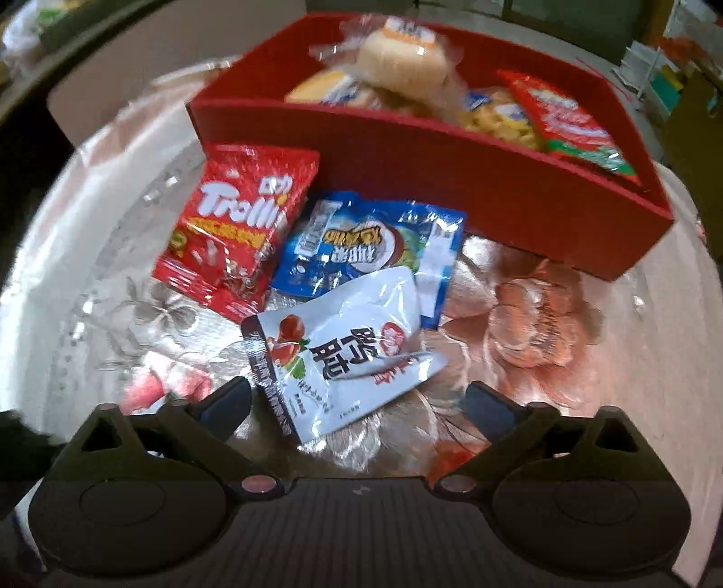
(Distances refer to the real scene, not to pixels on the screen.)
> What's the spatial distance between point (426, 209) and point (382, 250)?
3.6 cm
> Compute the depth of point (129, 430) in camera coordinates.
6.3 cm
> Point (415, 131) is how far from the camera?
13.8 cm
